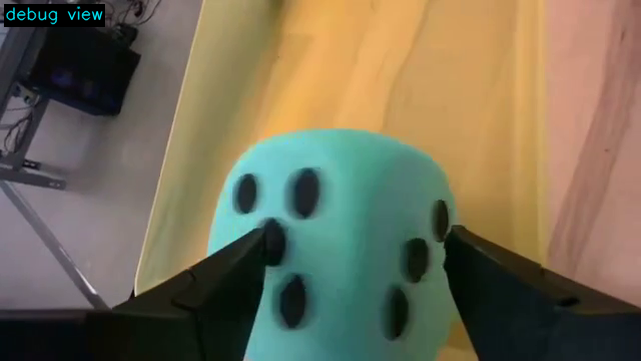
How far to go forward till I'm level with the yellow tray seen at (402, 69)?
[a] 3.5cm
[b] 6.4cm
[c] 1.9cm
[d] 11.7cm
d
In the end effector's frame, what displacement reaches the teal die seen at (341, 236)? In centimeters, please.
Left by 0.5cm / up by 1.0cm / back by 1.5cm
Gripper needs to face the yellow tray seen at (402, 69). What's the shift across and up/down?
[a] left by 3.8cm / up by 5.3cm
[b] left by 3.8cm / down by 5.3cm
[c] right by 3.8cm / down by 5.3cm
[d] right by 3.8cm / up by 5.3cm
d
